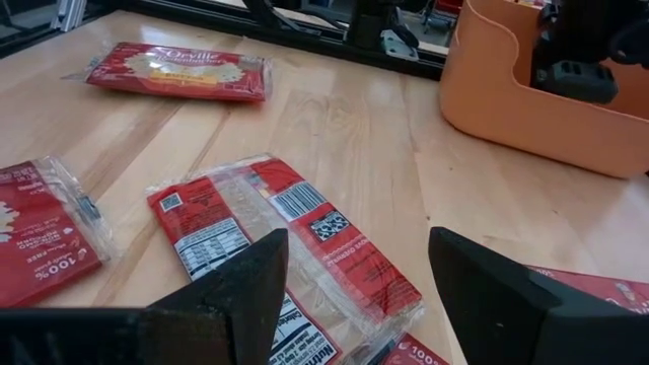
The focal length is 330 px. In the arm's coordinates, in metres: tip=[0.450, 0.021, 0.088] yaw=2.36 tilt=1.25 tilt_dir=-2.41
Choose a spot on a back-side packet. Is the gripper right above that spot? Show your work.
Back-side packet: pixel (316, 248)
Where the gripper would land: (322, 340)
Gap right in the picture ≈ -0.005 m
Gap up in the picture ≈ 0.054 m
Picture right, in the arm's axes = (cos(yaw), sin(yaw)) = (cos(2.36), sin(2.36)) = (-0.710, 0.704)
Picture up, in the arm's axes = (-sin(yaw), cos(yaw)) = (-0.704, -0.710)
Move = gap right × picture right + gap up × picture up = -0.005 × (-0.710, 0.704) + 0.054 × (-0.704, -0.710) = (-0.034, -0.042) m
Target = tip + move = (0.450, 0.021) + (-0.034, -0.042) = (0.416, -0.021) m
Distance to move = √((-0.034)² + (-0.042)²) = 0.054 m
Lined up (within 0.02 m)? 0.054 ≥ 0.02, so no
